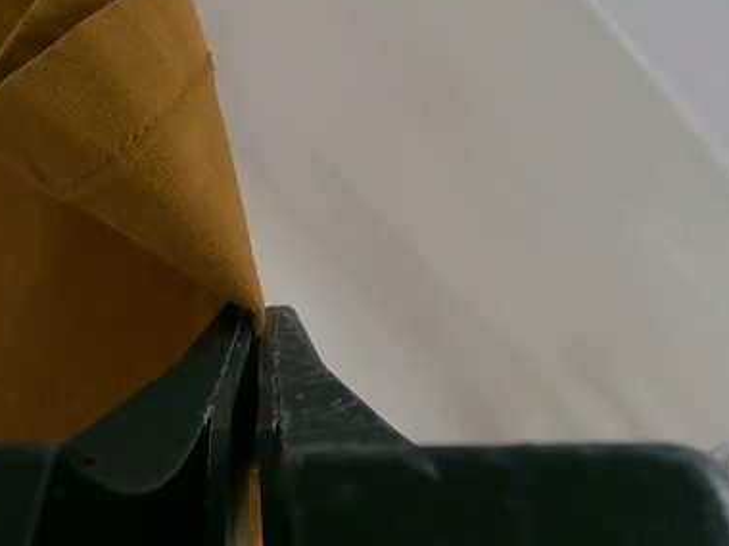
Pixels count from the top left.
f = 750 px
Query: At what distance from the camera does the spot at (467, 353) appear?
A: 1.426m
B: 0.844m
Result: B
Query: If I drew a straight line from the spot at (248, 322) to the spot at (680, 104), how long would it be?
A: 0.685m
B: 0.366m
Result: A
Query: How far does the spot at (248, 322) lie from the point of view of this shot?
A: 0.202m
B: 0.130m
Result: B
